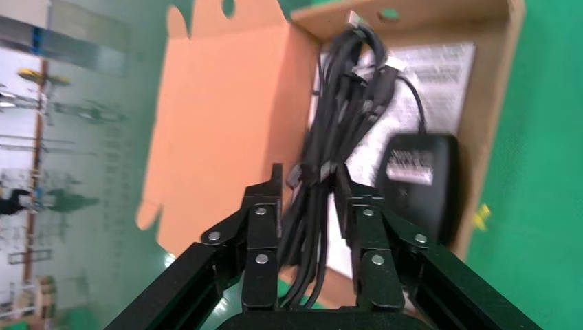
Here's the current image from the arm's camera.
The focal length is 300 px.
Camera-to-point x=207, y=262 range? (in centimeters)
9.6 centimeters.

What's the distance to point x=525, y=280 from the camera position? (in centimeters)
18.9 centimeters.

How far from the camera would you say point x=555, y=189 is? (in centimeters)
I'd say 18.0 centimeters.

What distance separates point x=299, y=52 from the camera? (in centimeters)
Maybe 29.0 centimeters.

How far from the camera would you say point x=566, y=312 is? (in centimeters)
Maybe 17.6 centimeters.

